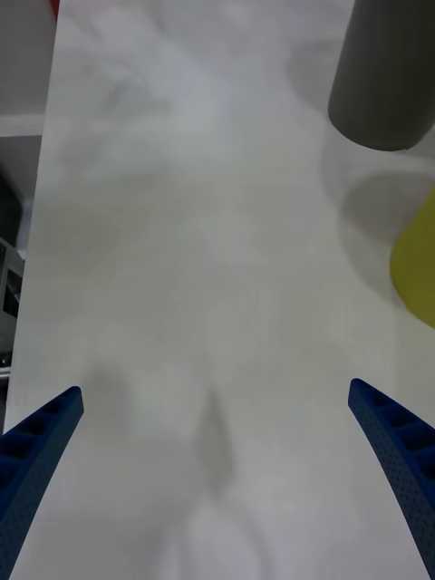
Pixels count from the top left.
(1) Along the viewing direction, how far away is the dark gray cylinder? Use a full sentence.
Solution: The dark gray cylinder is at a depth of 444 mm.
